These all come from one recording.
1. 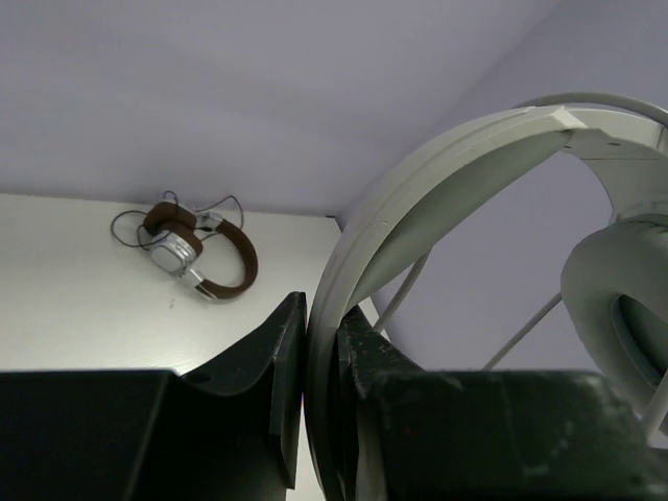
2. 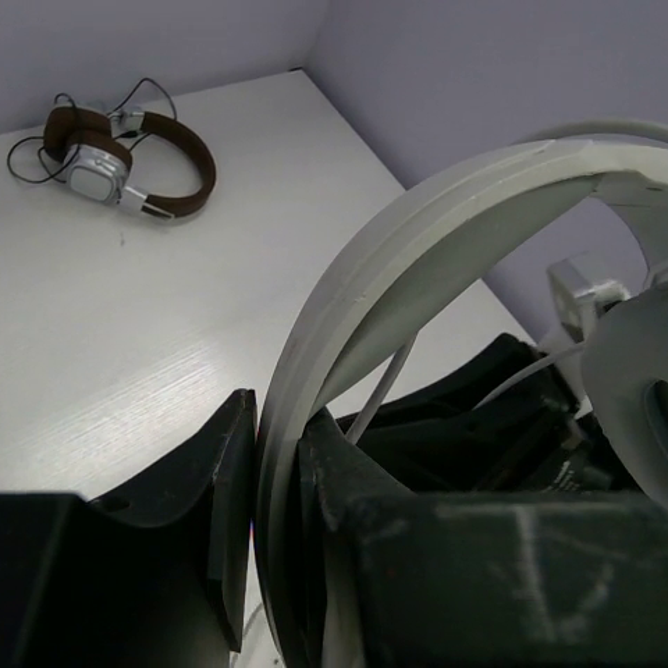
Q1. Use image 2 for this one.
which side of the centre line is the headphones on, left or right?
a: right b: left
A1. b

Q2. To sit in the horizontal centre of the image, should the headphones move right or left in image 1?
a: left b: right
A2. b

